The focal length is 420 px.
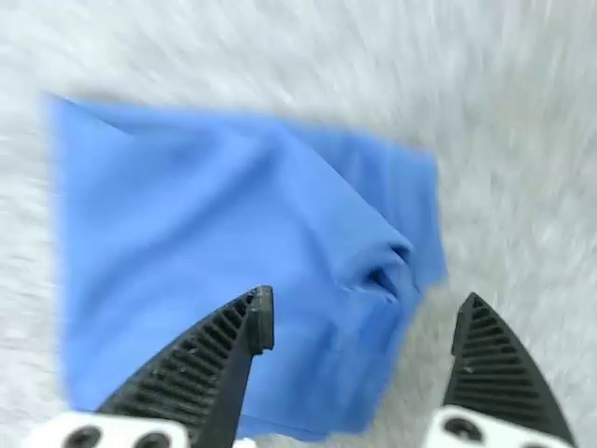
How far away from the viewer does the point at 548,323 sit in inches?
9.56

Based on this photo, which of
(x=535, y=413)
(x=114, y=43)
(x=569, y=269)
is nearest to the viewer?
(x=535, y=413)

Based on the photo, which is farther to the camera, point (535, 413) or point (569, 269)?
point (569, 269)

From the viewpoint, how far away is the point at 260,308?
0.387 ft

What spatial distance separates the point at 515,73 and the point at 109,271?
217 millimetres

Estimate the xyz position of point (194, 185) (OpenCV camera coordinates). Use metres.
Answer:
(-0.045, -0.017, 0.203)

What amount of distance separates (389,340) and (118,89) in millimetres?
183

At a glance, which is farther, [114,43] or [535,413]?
[114,43]

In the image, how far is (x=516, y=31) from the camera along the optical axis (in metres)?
0.190

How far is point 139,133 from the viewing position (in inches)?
7.62

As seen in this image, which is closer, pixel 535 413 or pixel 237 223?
pixel 535 413

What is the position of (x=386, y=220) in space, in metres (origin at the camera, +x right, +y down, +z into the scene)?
(0.049, 0.000, 0.213)

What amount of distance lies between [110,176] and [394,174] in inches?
5.33

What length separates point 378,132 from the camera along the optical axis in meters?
0.201

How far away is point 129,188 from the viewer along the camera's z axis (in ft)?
0.663

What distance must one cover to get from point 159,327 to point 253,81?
13.4 centimetres

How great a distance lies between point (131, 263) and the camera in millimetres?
215

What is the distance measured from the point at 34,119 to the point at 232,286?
0.393ft

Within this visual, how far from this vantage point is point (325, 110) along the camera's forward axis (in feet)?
0.645

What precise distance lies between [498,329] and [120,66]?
17.5cm

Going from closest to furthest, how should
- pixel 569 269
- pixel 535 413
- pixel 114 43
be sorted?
pixel 535 413
pixel 114 43
pixel 569 269

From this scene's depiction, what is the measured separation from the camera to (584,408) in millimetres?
265

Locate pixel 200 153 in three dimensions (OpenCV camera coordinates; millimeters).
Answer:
(-41, -32, 197)
